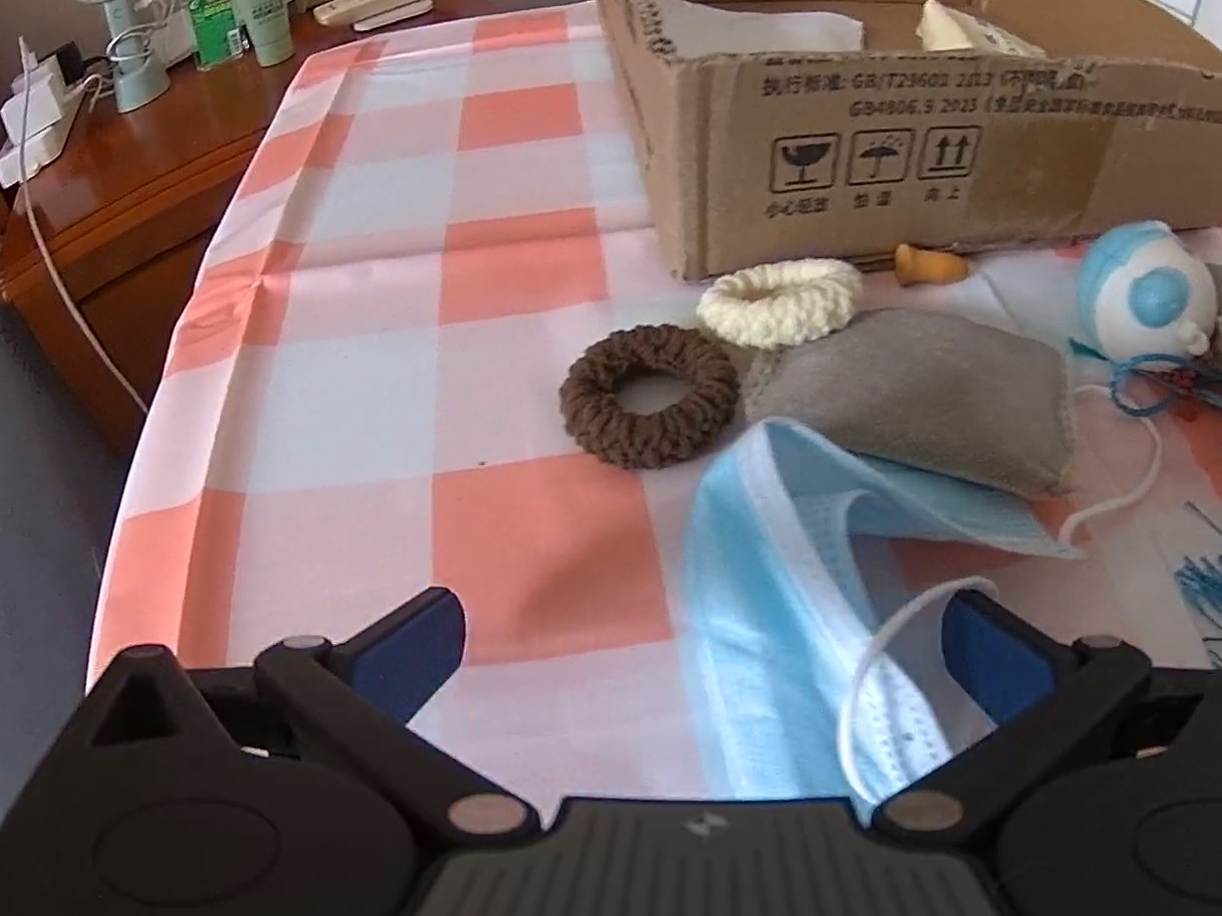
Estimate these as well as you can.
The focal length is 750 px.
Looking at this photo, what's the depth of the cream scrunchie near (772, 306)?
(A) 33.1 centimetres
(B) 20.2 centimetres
B
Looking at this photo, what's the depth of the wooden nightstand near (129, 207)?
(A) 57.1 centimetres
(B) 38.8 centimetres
B
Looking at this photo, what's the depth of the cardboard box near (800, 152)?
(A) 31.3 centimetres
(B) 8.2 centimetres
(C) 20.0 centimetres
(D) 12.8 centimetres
C
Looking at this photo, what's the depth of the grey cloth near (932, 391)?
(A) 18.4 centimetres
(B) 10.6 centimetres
A
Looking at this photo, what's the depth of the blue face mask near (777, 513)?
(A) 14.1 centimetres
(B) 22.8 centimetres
A
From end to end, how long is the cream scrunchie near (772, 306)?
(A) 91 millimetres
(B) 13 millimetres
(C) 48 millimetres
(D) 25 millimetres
C
